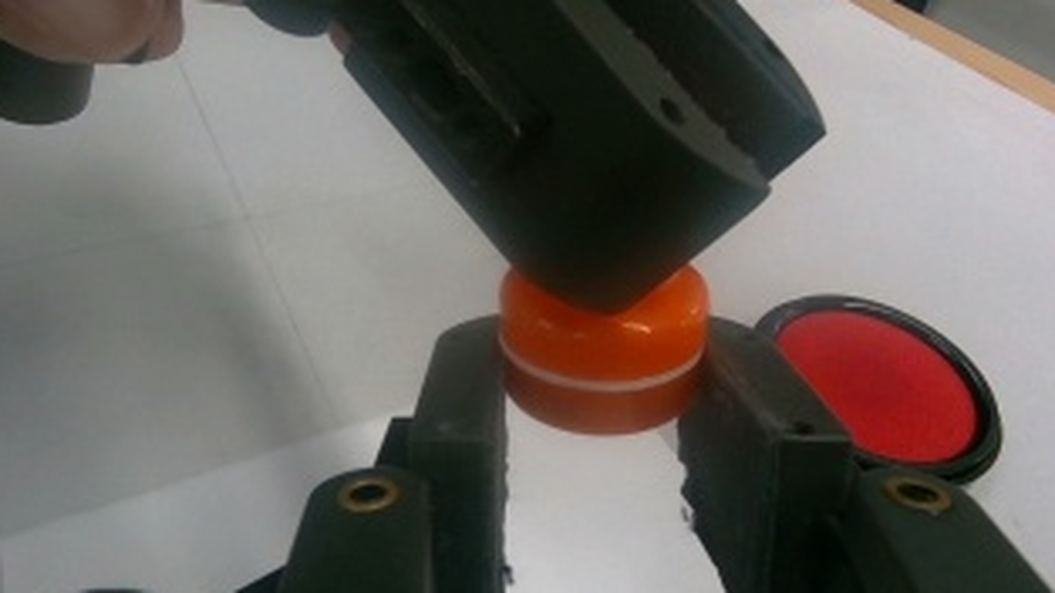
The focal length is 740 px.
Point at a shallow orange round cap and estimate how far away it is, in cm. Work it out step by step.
Location: (598, 365)
Edges: (504, 353), (703, 349)
Size in pixels = sqrt((703 - 504)**2 + (353 - 349)**2) = 199 px
Actual size ~ 2.1 cm
Distance from the camera = focal length * actual size / size in pixels = 740 * 2.1 / 199 = 7.8 cm
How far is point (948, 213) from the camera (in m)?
0.288
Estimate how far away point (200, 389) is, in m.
0.187
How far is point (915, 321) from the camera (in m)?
0.216
